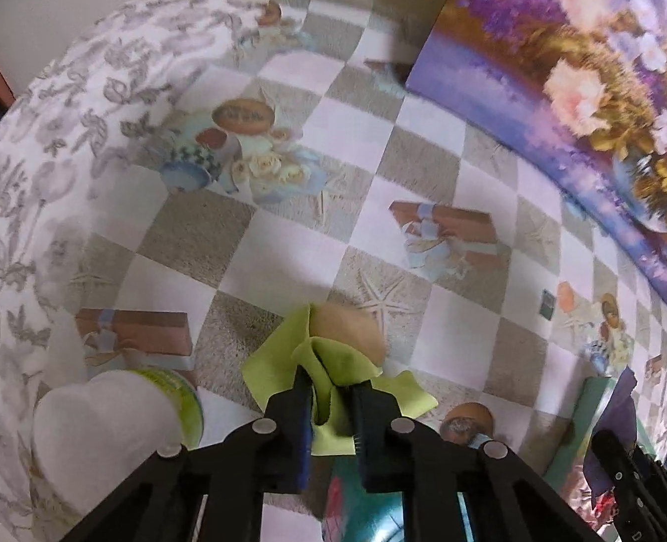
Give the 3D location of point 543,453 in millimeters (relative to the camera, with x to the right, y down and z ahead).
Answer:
(193, 161, 191)

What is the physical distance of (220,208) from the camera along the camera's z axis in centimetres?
19.6

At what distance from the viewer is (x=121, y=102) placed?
0.670 ft

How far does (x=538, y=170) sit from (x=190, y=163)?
336 millimetres

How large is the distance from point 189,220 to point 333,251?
0.100 metres

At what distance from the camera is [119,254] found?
175 mm

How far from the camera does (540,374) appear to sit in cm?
20.8

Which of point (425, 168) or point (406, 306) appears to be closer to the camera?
point (406, 306)

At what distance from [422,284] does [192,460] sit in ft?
0.594

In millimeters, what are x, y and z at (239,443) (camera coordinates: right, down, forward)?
(-23, 41, 63)

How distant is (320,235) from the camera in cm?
20.3

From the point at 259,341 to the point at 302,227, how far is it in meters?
0.079

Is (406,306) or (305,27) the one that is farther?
(305,27)

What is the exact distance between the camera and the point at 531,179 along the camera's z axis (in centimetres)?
25.8

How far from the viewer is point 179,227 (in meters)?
0.187

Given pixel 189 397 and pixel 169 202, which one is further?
pixel 169 202

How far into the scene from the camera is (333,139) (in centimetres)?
22.5

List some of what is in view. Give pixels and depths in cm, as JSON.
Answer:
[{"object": "green label", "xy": [189, 410], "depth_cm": 13.0}, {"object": "checkered tablecloth", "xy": [279, 227], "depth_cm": 20.0}]
